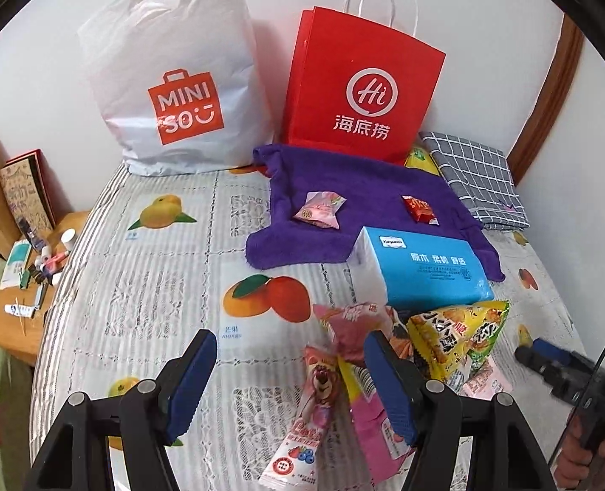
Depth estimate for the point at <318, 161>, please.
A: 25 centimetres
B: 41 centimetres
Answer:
B
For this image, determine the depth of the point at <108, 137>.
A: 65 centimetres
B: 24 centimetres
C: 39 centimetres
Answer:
C
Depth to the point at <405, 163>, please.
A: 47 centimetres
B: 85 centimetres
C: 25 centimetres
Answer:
A
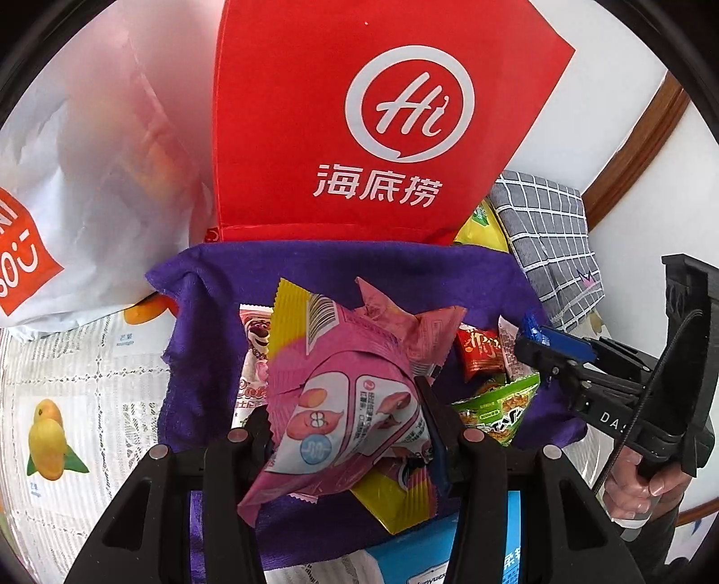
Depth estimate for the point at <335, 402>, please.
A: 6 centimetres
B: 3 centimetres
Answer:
A
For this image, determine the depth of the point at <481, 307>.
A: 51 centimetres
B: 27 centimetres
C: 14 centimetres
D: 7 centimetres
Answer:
B
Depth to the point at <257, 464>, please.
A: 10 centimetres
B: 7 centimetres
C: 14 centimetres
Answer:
B
